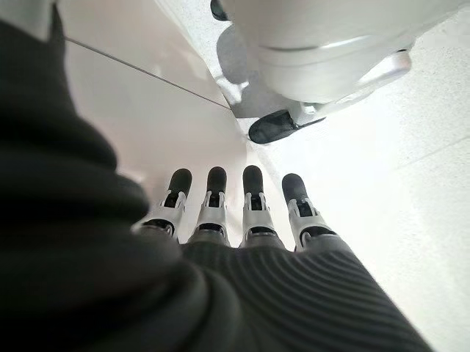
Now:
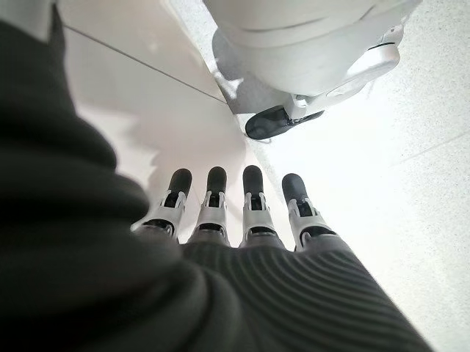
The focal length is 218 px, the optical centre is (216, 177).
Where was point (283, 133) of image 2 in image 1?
[287, 137]
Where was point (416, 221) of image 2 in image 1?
[423, 224]
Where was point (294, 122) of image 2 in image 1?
[298, 126]
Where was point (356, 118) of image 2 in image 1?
[360, 121]
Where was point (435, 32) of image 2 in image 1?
[438, 34]
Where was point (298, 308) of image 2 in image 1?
on the gripper
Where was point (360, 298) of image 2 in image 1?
on the gripper
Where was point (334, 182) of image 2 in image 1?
[339, 186]
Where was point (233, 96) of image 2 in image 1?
[236, 101]
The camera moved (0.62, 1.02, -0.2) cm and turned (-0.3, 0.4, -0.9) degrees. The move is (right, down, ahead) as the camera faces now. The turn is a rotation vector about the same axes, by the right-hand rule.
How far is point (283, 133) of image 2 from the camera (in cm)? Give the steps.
In image 1: (287, 137)
Lens distortion: small
Corrected for the turn = (287, 137) rotated by (0.3, -0.4, 0.9) degrees = (286, 137)
Shift in y = 137 − 133 = 4 px, too small to triangulate
Depth ≈ 51.4 cm
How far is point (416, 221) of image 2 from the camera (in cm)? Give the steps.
In image 1: (423, 224)
Lens distortion: small
Corrected for the turn = (423, 224) rotated by (0.3, -0.4, 0.9) degrees = (419, 226)
Shift in y = 226 − 221 = 5 px, too small to triangulate
Depth ≈ 47.9 cm
